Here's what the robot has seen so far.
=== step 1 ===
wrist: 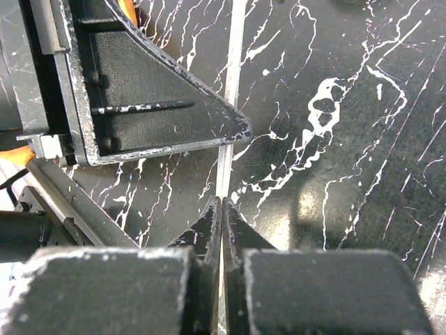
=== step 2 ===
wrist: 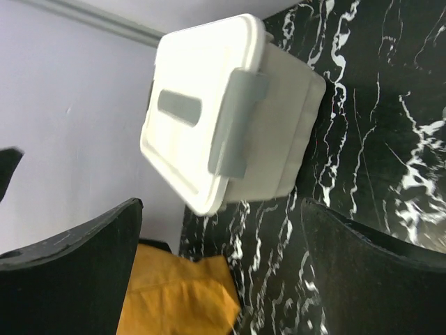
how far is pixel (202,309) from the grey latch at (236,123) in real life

13.0 in

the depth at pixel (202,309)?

17.5 in

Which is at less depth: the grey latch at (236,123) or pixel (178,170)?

the grey latch at (236,123)

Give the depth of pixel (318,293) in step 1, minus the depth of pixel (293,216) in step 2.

-14.0 in

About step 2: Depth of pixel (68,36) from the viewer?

21.1 in

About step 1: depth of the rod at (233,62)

6.4 in

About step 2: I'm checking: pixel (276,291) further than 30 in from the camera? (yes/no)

no

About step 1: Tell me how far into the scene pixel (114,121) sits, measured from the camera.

5.2 in

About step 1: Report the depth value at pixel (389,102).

6.8 in

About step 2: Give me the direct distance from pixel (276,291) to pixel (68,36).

23.8 in

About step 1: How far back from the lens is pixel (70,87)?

4.5 in

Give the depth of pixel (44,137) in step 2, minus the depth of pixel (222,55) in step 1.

11.1 in

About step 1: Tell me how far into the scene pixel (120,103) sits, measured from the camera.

5.2 in

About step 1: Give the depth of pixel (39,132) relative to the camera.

4.4 in

